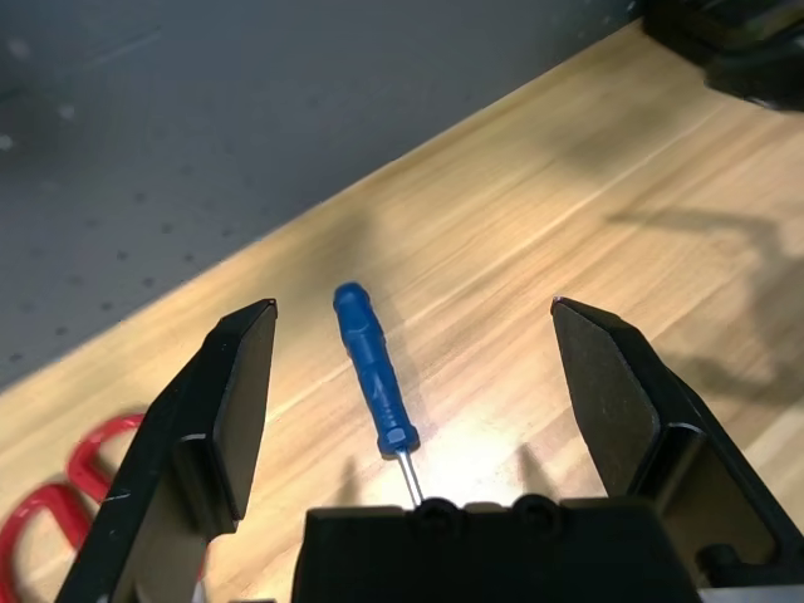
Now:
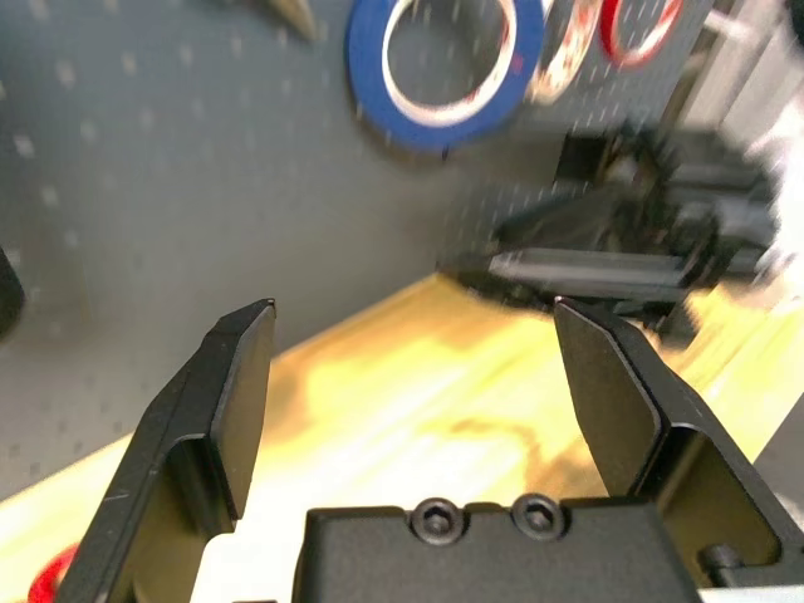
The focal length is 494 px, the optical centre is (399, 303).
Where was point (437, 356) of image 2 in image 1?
[558, 175]
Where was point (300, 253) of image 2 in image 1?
[344, 14]
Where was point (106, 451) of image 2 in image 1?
[144, 311]
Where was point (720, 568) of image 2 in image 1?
on the gripper
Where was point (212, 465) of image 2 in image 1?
on the gripper
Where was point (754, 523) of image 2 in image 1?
on the gripper
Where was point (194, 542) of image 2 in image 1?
on the gripper
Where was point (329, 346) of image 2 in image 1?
[408, 171]
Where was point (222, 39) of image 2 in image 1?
out of view
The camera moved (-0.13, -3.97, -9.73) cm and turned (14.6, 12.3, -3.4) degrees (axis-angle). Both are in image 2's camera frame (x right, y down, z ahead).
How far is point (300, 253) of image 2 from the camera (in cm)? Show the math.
Same point in image 1: (344, 14)
Lens distortion: small
With the camera's turn undone = (344, 14) rotated by (-14.6, -12.3, 3.4) degrees = (257, 151)
Shift in y = 151 - 253 = -102 px
Pixels from centre = 151 - 303 = -152 px
Depth = (focal length · move down - pixels from centre · move ahead) / shift = (494 · (-3.97) - (-152) · (-9.73)) / (-102) = (-1961.18 - 1478.96) / (-102) = -3440.14 / (-102) = 33.7 cm
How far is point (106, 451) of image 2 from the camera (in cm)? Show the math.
Same point in image 1: (144, 311)
Lens distortion: small
With the camera's turn undone = (144, 311) rotated by (-14.6, -12.3, 3.4) degrees = (-28, 430)
Shift in x = -28 - 106 = -134 px
Pixels from centre = -28 - 399 = -427 px
Depth = (focal length · move right - pixels from centre · move ahead) / shift = (494 · (-0.13) - (-427) · (-9.73)) / (-134) = (-64.22 - 4154.71) / (-134) = -4218.93 / (-134) = 31.5 cm
